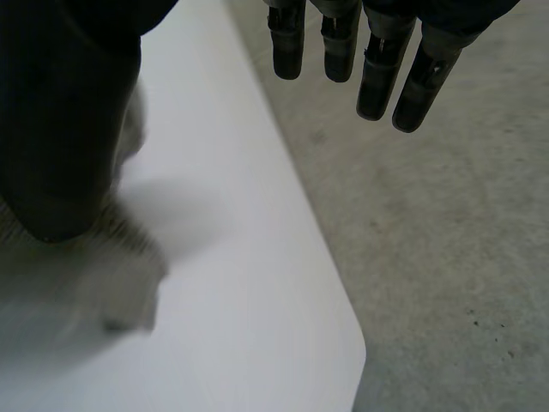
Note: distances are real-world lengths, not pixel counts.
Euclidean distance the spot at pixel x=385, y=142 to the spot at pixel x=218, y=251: 0.405 m.
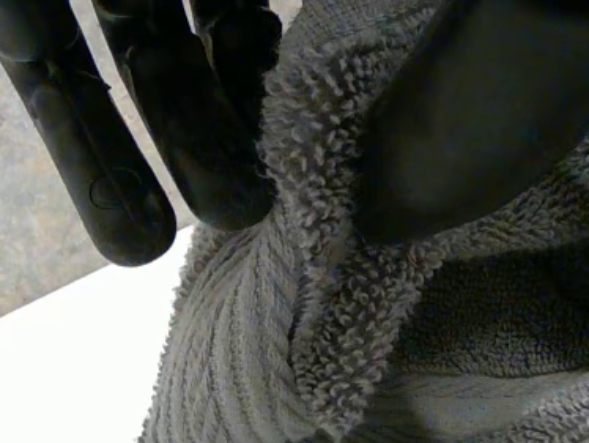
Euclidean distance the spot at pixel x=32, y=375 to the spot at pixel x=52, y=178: 0.203 m.
